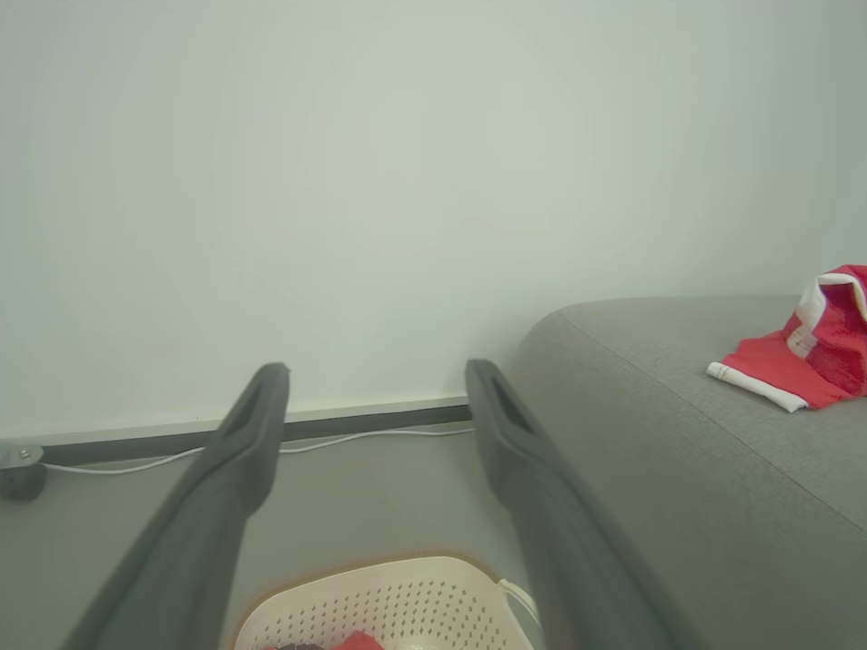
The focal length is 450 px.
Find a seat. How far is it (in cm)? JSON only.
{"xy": [713, 467], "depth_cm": 45.3}
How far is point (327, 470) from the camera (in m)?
0.803
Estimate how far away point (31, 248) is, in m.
0.563
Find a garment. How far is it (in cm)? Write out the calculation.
Pixel: (841, 337)
Endpoints: (810, 283), (825, 407)
Apparent size = √((825 − 810)² + (407 − 283)²) = 125 px
Physical size ≈ 13.5 cm
Depth = focal length × physical size / apparent size = 450 × 13.5 / 125 = 48.6 cm
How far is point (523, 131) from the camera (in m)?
0.682
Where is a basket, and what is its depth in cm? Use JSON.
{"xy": [385, 586], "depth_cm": 50.4}
